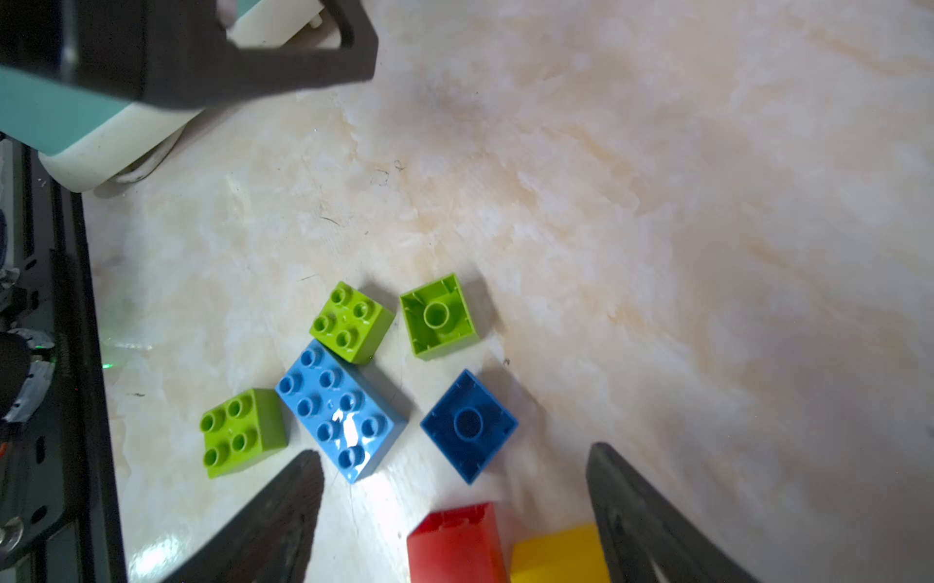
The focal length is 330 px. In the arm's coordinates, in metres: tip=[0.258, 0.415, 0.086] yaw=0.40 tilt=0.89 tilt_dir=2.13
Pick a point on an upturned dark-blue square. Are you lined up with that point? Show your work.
Upturned dark-blue square: at (469, 427)
Spot straight below the gripper: (479, 455)
Offset right in the image ≈ -0.004 m
Offset up in the image ≈ 0.010 m
Image right, in the arm's axes = (cos(yaw), sin(yaw)) = (cos(0.40), sin(0.40)) = (0.921, 0.389)
Image up, in the arm's axes = (-sin(yaw), cos(yaw)) = (-0.389, 0.921)
Move = offset right * image right + offset up * image up = -0.004 * (0.921, 0.389) + 0.010 * (-0.389, 0.921) = (-0.008, 0.008) m
New position = tip + move = (0.258, 0.415) + (-0.008, 0.008) = (0.250, 0.423) m
Distance to move = sqrt((-0.008)^2 + 0.008^2) = 0.011 m
Lined up (within 0.02 m)? 0.011 < 0.02, so yes
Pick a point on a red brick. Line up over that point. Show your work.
Red brick: at (454, 541)
Spot straight below the gripper: (479, 455)
Offset right in the image ≈ -0.008 m
Offset up in the image ≈ -0.027 m
Image right, in the arm's axes = (cos(yaw), sin(yaw)) = (cos(0.40), sin(0.40)) = (0.921, 0.389)
Image up, in the arm's axes = (-sin(yaw), cos(yaw)) = (-0.389, 0.921)
Move = offset right * image right + offset up * image up = -0.008 * (0.921, 0.389) + (-0.027) * (-0.389, 0.921) = (0.003, -0.028) m
New position = tip + move = (0.258, 0.415) + (0.003, -0.028) = (0.261, 0.387) m
Distance to move = sqrt(0.003^2 + (-0.028)^2) = 0.028 m
Lined up to begin with (within 0.02 m)? 0.028 >= 0.02, so no
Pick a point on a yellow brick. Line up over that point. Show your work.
Yellow brick: at (559, 553)
Spot straight below the gripper: (479, 455)
Offset right in the image ≈ 0.031 m
Offset up in the image ≈ -0.030 m
Image right, in the arm's axes = (cos(yaw), sin(yaw)) = (cos(0.40), sin(0.40)) = (0.921, 0.389)
Image up, in the arm's axes = (-sin(yaw), cos(yaw)) = (-0.389, 0.921)
Move = offset right * image right + offset up * image up = 0.031 * (0.921, 0.389) + (-0.030) * (-0.389, 0.921) = (0.040, -0.016) m
New position = tip + move = (0.258, 0.415) + (0.040, -0.016) = (0.298, 0.399) m
Distance to move = sqrt(0.040^2 + (-0.016)^2) = 0.043 m
Lined up to begin with (within 0.02 m)? 0.043 >= 0.02, so no
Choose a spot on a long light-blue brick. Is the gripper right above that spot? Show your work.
Long light-blue brick: at (342, 408)
Spot straight below the gripper: (479, 455)
Offset right in the image ≈ -0.065 m
Offset up in the image ≈ 0.018 m
Image right, in the arm's axes = (cos(yaw), sin(yaw)) = (cos(0.40), sin(0.40)) = (0.921, 0.389)
Image up, in the arm's axes = (-sin(yaw), cos(yaw)) = (-0.389, 0.921)
Move = offset right * image right + offset up * image up = -0.065 * (0.921, 0.389) + 0.018 * (-0.389, 0.921) = (-0.067, -0.009) m
New position = tip + move = (0.258, 0.415) + (-0.067, -0.009) = (0.191, 0.406) m
Distance to move = sqrt((-0.067)^2 + (-0.009)^2) = 0.068 m
Lined up (within 0.02 m)? 0.068 >= 0.02, so no
